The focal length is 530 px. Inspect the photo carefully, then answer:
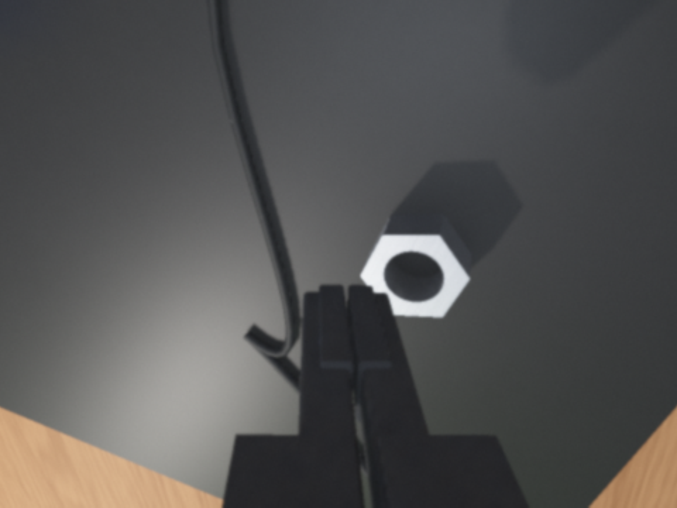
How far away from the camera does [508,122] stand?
0.166m

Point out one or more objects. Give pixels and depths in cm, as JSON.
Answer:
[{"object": "nut", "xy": [418, 288], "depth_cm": 19.5}]

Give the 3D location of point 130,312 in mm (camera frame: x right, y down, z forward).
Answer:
(-101, 28, 252)

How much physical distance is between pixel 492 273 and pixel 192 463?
0.210 m

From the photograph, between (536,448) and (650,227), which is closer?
(650,227)

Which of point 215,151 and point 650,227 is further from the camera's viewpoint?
point 215,151

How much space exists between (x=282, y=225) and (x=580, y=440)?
0.150 meters

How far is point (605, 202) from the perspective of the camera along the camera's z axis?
0.171 m

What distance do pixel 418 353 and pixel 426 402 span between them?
0.027 metres

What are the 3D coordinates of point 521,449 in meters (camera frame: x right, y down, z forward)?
(0.079, 0.084, 0.232)

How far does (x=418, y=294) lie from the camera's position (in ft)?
0.629

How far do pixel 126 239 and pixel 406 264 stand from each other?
12.3cm

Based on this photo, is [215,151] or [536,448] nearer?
[215,151]

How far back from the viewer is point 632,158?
163mm

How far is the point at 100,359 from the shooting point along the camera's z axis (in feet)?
0.904

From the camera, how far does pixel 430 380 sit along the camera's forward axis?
22.5 cm

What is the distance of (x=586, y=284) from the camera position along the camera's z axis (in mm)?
187

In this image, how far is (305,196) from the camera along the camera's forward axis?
19.7 centimetres
